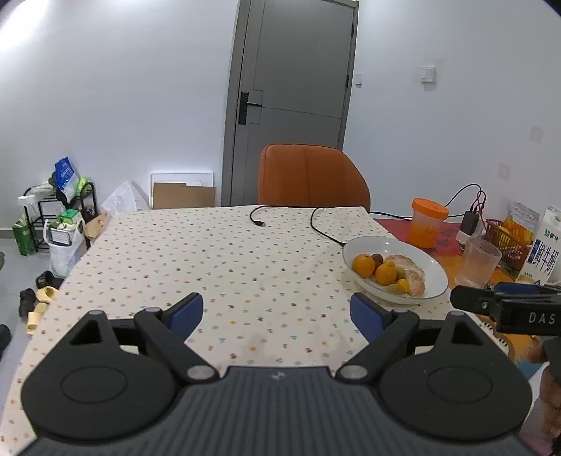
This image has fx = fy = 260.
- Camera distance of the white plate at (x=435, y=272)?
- It's roughly 42.4cm from the lens.
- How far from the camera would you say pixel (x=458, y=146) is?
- The depth is 85.6cm.
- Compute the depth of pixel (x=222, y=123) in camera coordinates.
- The camera is 162.6cm from pixel (x=222, y=123).
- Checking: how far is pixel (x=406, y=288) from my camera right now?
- That's 38.7cm.
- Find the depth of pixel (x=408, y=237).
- Looks like 62.2cm.
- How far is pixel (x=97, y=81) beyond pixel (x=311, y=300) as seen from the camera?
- 86.2cm farther.
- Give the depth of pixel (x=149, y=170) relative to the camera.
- 162.5cm, roughly.
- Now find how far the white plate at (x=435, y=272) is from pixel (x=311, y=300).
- The distance is about 25.3cm.
